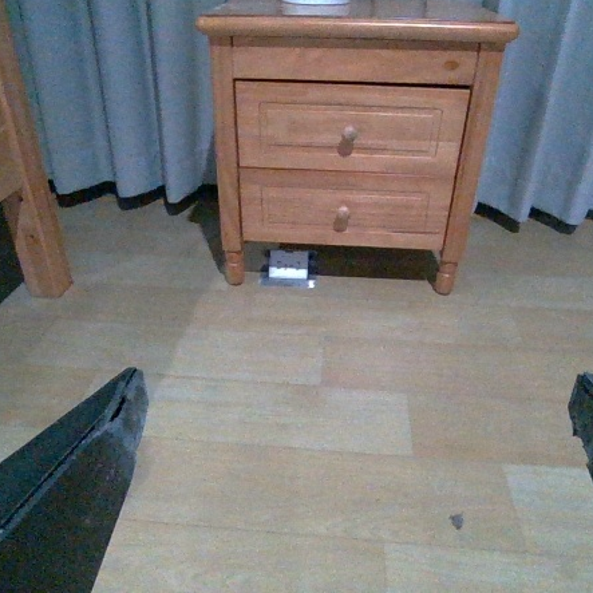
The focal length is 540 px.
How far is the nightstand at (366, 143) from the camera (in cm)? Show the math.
Real size ≈ 43.2 cm
Opposite edges: (216, 137), (483, 149)
Size in the image = √((483 − 216)² + (149 − 137)²) = 267 px
Distance from the camera = focal length × real size / size in the image = 540 × 43.2 / 267 = 87.4 cm
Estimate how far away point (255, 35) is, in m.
0.788
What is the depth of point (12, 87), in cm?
80.1
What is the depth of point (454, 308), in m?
1.038
